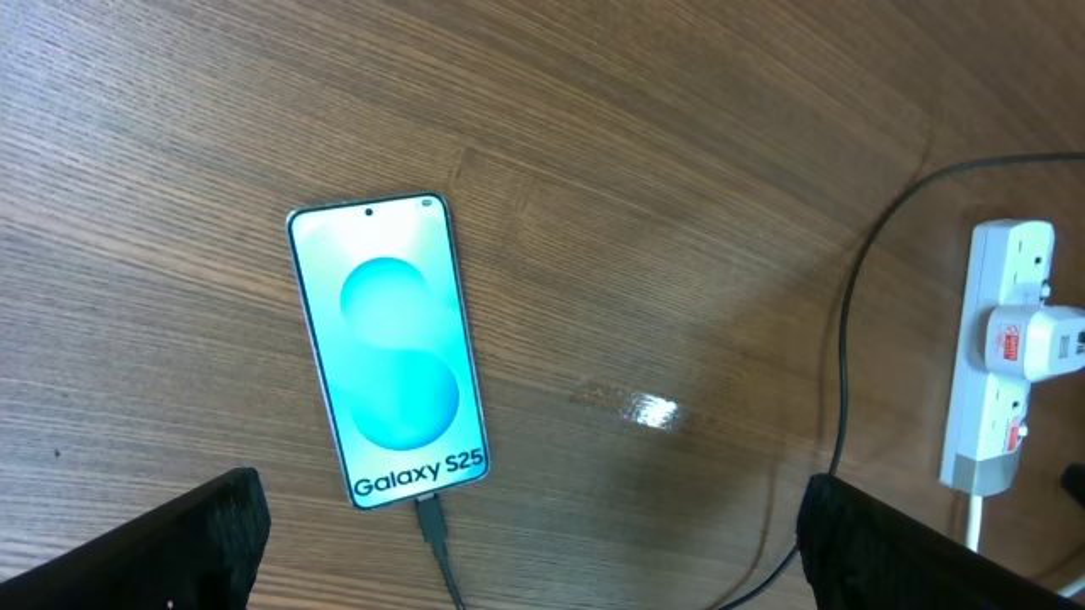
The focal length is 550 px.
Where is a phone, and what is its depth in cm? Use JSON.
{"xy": [375, 246], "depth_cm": 24.7}
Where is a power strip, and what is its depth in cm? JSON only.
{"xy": [1011, 243], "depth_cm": 37.5}
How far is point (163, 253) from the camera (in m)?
0.227
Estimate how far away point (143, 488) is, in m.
0.238
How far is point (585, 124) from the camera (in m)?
0.281
